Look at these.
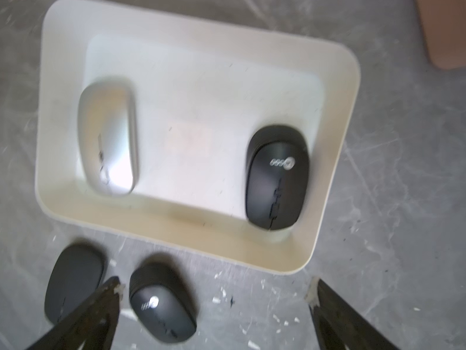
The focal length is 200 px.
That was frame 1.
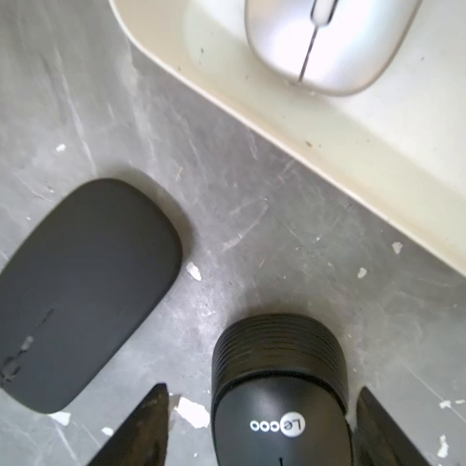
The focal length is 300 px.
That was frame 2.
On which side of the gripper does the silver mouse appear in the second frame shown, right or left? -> right
